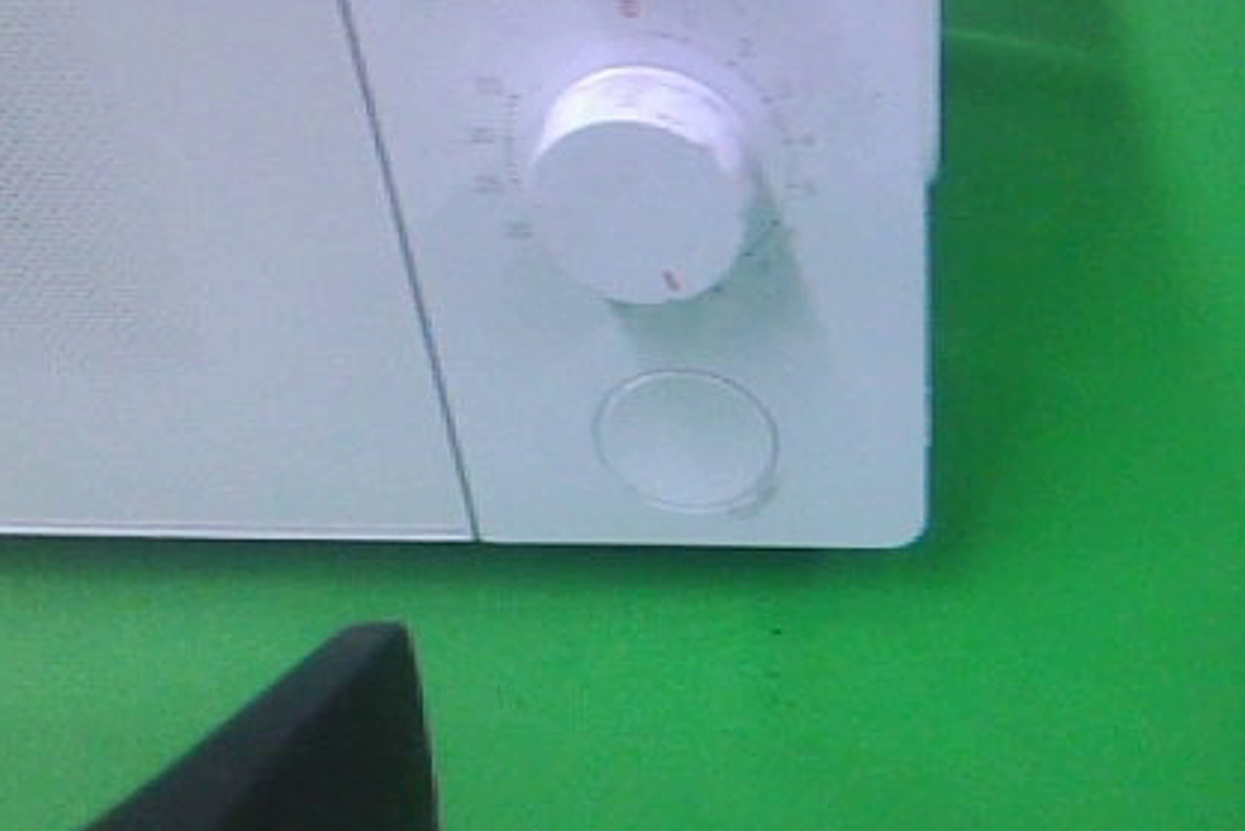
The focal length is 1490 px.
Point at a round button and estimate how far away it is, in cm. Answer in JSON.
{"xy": [686, 436], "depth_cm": 28.5}
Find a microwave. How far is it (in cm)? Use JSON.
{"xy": [406, 61], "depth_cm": 24.4}
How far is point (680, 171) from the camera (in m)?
0.23
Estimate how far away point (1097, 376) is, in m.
0.38
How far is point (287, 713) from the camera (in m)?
0.10
